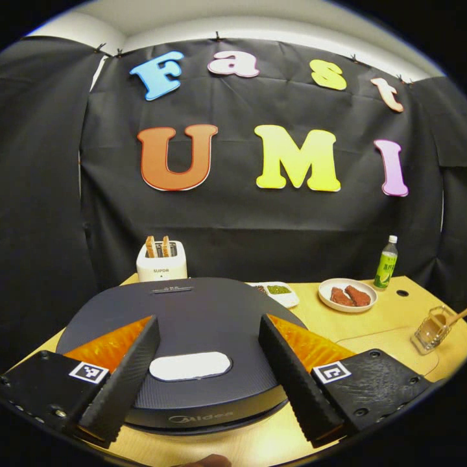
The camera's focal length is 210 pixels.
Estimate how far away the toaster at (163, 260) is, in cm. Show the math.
Physical size ≈ 11.5 cm
Opposite edges: (136, 263), (185, 258)
Apparent size = √((185 − 136)² + (263 − 258)²) = 49 px
Distance = focal length × physical size ÷ apparent size = 210 × 11.5 ÷ 49 = 49.3 cm
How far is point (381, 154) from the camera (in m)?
0.64
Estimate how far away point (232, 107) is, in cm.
69.4
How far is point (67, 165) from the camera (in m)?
0.65
